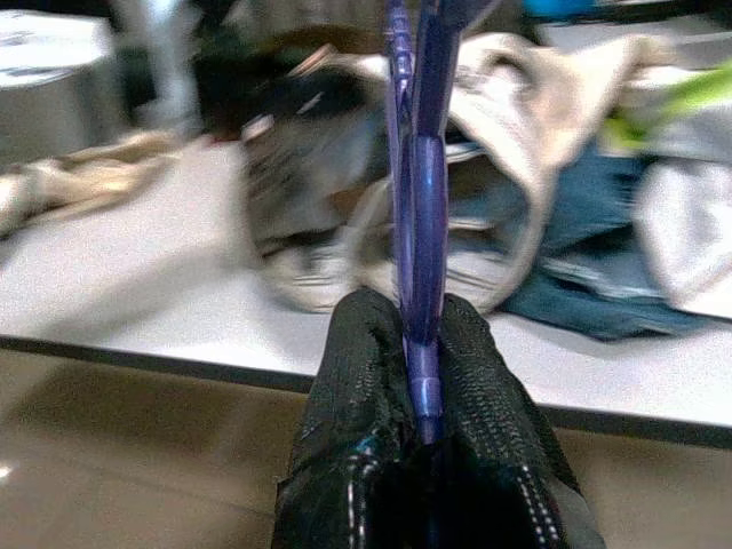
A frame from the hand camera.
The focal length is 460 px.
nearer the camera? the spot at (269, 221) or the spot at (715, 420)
Going with the spot at (715, 420).

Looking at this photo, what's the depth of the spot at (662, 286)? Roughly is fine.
Its depth is about 27 cm.

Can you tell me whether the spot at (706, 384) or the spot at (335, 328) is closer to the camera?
the spot at (335, 328)

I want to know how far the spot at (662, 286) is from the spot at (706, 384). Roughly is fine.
My estimate is 7 cm.

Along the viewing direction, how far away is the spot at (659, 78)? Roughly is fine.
The depth is 41 cm.

